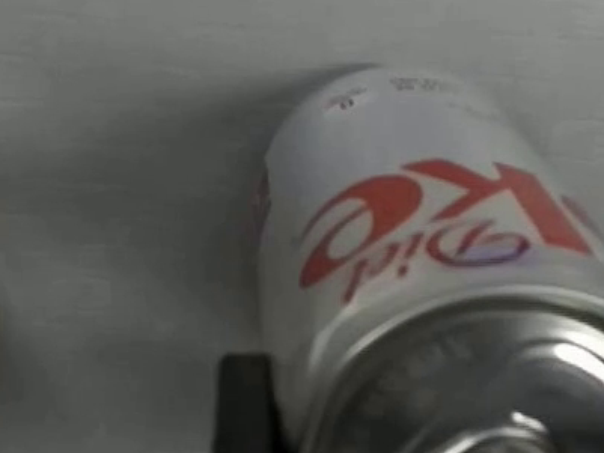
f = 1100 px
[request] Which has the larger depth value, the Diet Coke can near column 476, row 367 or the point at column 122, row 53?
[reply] The point at column 122, row 53.
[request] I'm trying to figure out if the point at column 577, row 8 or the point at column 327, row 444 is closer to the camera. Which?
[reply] The point at column 327, row 444.
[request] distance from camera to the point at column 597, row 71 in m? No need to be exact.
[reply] About 0.23 m.
